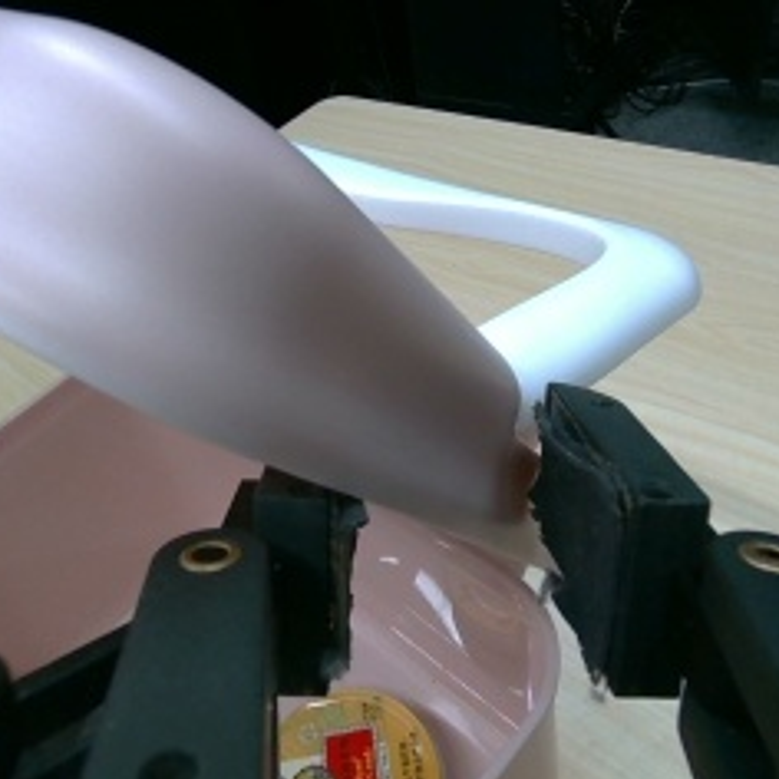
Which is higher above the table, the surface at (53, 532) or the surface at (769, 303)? The surface at (53, 532).
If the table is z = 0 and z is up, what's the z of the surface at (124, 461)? Approximately 0.081 meters.
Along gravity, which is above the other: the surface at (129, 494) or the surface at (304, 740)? The surface at (129, 494).
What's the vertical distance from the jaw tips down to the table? Approximately 0.209 meters.
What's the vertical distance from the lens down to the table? Approximately 0.294 meters.
